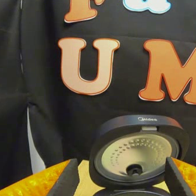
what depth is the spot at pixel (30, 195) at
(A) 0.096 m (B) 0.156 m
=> A
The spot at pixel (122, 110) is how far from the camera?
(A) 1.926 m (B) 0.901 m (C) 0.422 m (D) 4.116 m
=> B
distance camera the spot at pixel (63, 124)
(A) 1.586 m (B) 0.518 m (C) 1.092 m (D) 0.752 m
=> C
